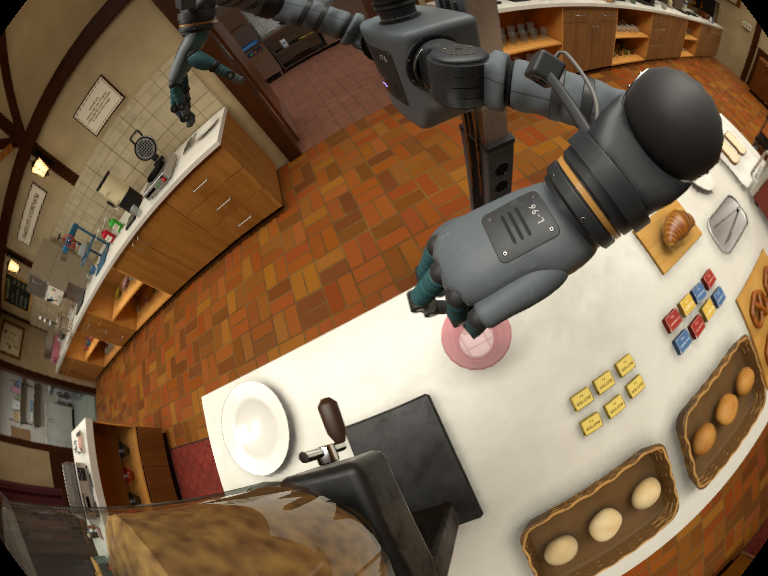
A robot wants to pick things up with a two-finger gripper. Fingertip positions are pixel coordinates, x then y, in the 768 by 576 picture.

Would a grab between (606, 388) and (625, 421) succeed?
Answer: No

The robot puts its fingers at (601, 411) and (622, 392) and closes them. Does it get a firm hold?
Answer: Yes

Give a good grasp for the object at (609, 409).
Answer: [[608, 394], [619, 419]]

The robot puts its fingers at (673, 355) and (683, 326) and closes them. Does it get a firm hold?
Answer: Yes

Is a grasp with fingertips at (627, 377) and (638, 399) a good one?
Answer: Yes

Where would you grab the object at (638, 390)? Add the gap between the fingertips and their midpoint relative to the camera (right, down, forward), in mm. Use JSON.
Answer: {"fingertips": [[629, 404], [637, 368]], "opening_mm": 68, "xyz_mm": [451, 178, 332]}

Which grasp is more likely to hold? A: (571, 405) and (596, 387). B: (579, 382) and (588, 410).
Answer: B

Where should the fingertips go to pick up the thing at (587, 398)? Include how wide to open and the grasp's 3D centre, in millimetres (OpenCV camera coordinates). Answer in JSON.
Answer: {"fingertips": [[576, 387], [586, 411]], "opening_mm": 51, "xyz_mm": [342, 193, 366]}

